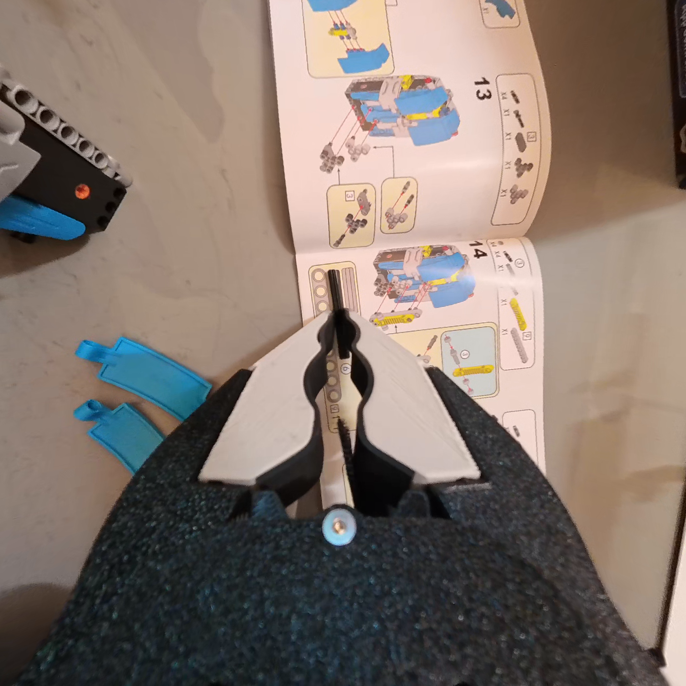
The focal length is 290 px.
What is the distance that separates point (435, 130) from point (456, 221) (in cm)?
4.3

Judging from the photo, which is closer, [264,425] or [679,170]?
[264,425]

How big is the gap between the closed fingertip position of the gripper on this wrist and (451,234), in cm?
7.2

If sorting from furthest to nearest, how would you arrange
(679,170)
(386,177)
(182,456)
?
(679,170) → (386,177) → (182,456)

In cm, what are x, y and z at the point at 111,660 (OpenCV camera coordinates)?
(-3.1, 4.2, 3.8)

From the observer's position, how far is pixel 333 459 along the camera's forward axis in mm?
157

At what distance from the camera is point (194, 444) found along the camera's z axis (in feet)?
0.233

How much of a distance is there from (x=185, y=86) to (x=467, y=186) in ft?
0.498

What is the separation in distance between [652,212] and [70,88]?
320mm

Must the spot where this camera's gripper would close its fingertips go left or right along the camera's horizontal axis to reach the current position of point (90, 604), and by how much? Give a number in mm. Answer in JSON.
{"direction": "left", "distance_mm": 39}

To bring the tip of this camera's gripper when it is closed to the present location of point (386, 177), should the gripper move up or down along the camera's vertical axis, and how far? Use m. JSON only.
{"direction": "up", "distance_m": 0.064}

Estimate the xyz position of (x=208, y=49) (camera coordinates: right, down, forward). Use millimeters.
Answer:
(-69, -150, 147)

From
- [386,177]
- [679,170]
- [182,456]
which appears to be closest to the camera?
[182,456]

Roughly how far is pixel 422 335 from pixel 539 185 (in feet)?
0.308

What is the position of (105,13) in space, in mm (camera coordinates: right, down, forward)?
(-118, -163, 143)

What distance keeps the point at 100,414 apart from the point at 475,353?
192mm

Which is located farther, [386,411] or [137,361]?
[137,361]

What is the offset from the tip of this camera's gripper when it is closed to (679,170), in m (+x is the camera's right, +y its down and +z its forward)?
(0.193, -0.083, 0.012)

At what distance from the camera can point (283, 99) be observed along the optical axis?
5.40 inches

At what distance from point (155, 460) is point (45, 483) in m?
0.147

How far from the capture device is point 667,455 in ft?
0.572

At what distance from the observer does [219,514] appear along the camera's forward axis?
57mm

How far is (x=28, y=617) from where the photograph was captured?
0.152 m

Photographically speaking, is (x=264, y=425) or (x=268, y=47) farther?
(x=268, y=47)

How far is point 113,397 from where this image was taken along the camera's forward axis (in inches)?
5.96

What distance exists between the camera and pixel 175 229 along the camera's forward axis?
0.493ft

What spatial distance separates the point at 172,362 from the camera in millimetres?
149
